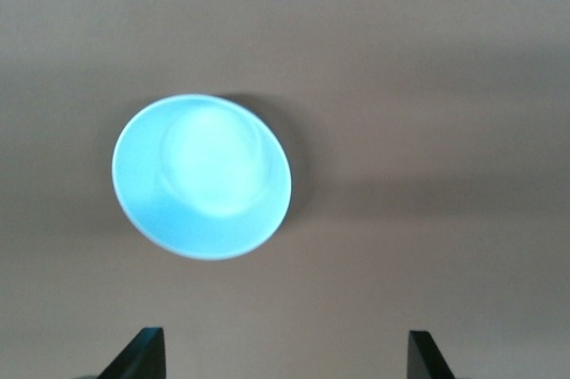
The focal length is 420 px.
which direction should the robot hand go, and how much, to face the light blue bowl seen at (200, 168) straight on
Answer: left by 0.079m / up by 0.057m
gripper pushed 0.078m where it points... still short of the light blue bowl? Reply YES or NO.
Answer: YES
